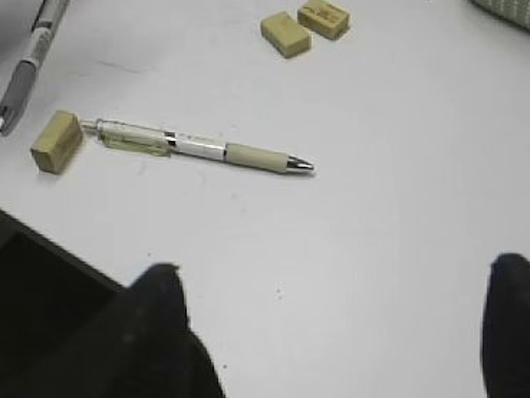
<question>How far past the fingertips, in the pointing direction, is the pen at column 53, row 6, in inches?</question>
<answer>15.8 inches</answer>
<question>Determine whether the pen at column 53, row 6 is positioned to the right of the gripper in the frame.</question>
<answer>no</answer>
